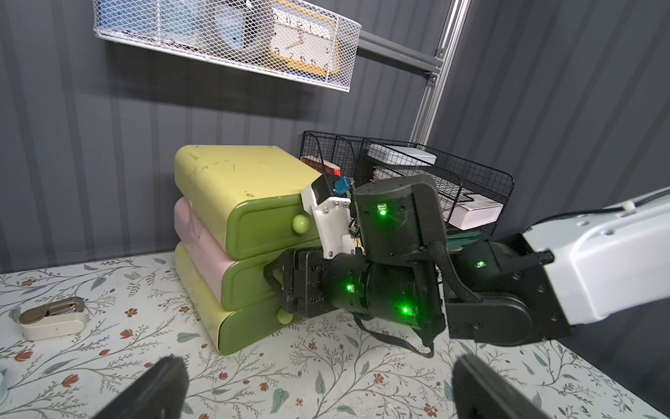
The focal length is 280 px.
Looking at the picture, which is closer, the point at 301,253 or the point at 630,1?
the point at 301,253

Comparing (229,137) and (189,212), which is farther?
(229,137)

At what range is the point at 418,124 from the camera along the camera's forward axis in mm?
878

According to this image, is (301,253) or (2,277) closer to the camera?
(301,253)

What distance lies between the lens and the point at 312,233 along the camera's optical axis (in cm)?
39.8

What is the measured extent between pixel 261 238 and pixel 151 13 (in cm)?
30.4

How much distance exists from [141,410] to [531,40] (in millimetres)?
871

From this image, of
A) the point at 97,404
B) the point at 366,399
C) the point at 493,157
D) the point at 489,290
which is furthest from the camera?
the point at 493,157

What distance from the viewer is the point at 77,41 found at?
1.264 ft

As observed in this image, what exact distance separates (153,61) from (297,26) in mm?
247

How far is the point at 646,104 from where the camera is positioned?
0.540 meters

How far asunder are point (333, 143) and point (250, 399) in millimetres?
539

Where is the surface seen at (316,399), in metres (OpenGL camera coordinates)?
(-0.025, -0.233, -0.368)

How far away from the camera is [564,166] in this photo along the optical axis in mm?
631

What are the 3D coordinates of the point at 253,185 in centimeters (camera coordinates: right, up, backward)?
(-10.4, 2.8, -34.6)

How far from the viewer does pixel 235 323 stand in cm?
37.1

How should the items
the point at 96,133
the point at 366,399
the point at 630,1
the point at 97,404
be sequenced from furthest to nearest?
1. the point at 630,1
2. the point at 96,133
3. the point at 366,399
4. the point at 97,404

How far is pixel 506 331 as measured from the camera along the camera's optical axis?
0.706 feet

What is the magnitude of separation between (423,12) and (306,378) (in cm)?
80.8

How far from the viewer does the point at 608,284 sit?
0.675 ft

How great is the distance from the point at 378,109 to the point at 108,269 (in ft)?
2.286

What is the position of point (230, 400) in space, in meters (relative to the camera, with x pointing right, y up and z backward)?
(-0.130, -0.221, -0.339)

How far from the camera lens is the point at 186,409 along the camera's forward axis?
1.042ft
